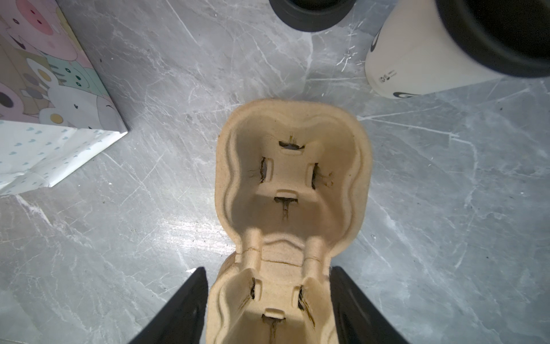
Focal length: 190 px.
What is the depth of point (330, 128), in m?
0.135
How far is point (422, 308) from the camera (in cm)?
20.5
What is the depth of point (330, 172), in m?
0.151
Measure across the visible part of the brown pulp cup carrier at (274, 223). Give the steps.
True size ~ 9.9 cm
Opposite edges: (219, 220), (359, 228)
Size in the image = sqrt((359 - 219)**2 + (228 - 220)**2) = 140 px
